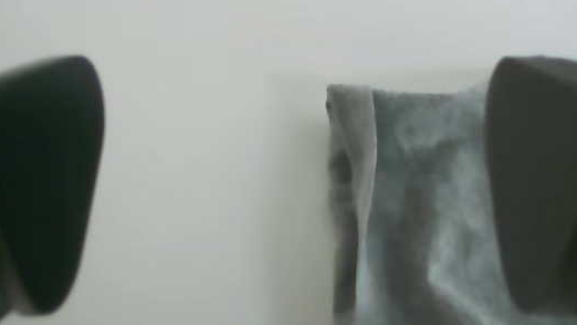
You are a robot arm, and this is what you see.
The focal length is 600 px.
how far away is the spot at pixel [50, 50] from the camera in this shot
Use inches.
12.1 inches.

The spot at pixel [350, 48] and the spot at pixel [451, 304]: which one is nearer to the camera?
The spot at pixel [451, 304].

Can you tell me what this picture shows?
A piece of grayish cloth rests against a plain pale surface, with dark gripper fingers at the left and right edges.

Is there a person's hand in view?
No, there isn't.

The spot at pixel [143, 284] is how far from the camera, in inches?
10.7 inches.

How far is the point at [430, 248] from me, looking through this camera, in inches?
10.5 inches.

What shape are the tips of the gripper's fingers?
They are rounded at the corners.

